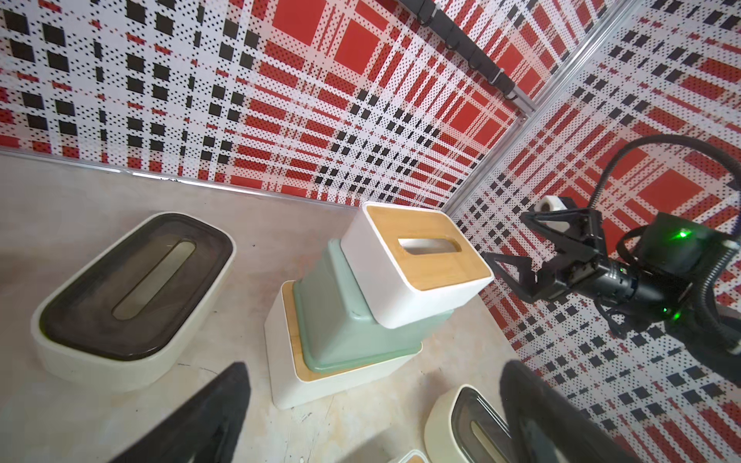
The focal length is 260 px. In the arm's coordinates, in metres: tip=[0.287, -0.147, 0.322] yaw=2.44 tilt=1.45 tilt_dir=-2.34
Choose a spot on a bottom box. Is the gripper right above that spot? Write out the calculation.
Bottom box: at (299, 384)
Spot straight below the gripper: below the picture
Error right in the picture: about 0.027 m
Error up in the picture: about 0.099 m
Picture right, in the arm's axes = (cos(yaw), sin(yaw)) = (cos(2.44), sin(2.44)) = (-0.764, 0.645)
Picture up, in the arm's axes = (-sin(yaw), cos(yaw)) = (-0.645, -0.764)
Move = error right * picture right + error up * picture up = 0.027 * (-0.764, 0.645) + 0.099 * (-0.645, -0.764) = (-0.084, -0.058) m
New position = tip + move = (0.287, -0.147) + (-0.084, -0.058) = (0.203, -0.205) m
Distance to move = sqrt((-0.084)^2 + (-0.058)^2) = 0.102 m
Lined up (within 0.02 m)? 0.102 >= 0.02, so no
